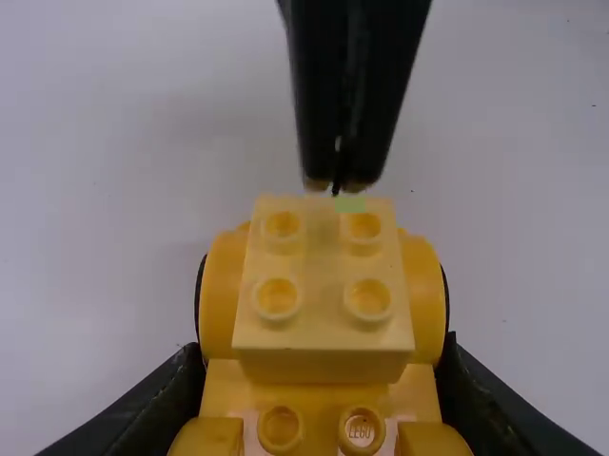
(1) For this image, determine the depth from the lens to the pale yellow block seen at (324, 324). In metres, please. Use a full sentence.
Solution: The picture puts the pale yellow block at a depth of 0.066 m.
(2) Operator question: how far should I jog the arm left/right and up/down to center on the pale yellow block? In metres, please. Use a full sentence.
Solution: To aim the arm at the pale yellow block, jog it 0.002 m to the right and 0.029 m up.
